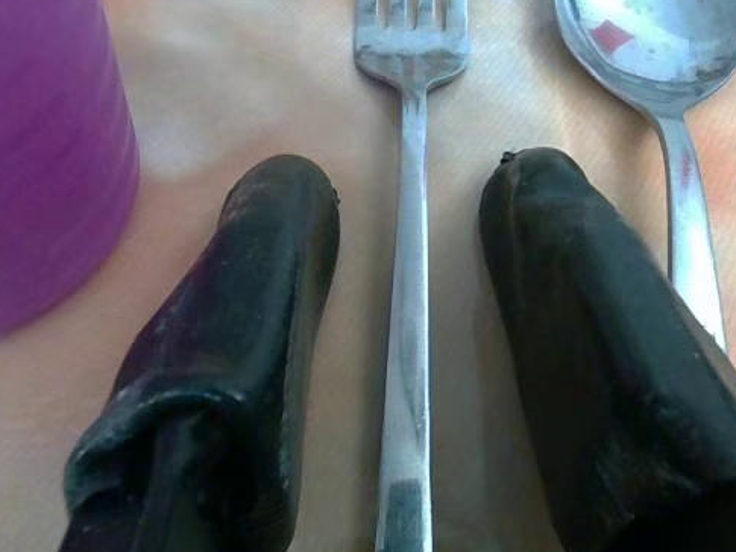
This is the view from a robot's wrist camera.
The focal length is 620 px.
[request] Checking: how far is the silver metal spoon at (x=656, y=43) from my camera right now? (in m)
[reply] 0.122 meters
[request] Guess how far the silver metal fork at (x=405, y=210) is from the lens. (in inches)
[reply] 4.2 inches
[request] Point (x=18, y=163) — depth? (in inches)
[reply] 2.8 inches
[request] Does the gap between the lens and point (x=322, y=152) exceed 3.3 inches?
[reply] Yes
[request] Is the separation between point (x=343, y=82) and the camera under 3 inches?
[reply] No
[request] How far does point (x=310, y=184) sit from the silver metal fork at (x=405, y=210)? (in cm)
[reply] 1.9 centimeters
